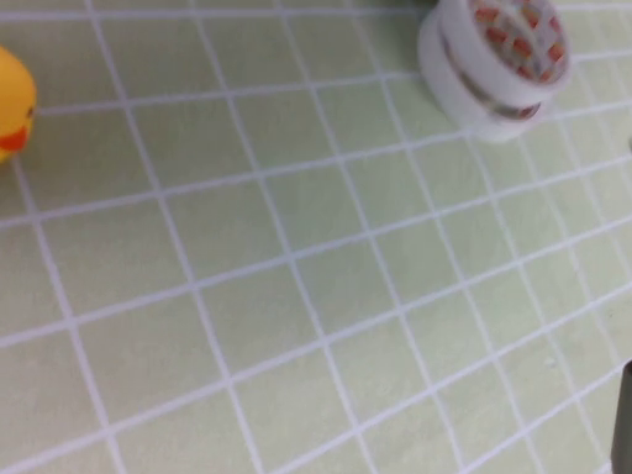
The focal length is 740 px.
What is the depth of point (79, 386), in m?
0.26
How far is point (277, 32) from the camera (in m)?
0.37
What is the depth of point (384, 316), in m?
0.35
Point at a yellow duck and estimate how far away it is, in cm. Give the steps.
Location: (20, 114)
Endpoints: (17, 59), (17, 151)
Size in pixels = 151 − 59 = 92 px
Real size ≈ 3.0 cm
Distance from the camera = focal length × real size ÷ size in pixels = 740 × 3.0 ÷ 92 = 24.1 cm
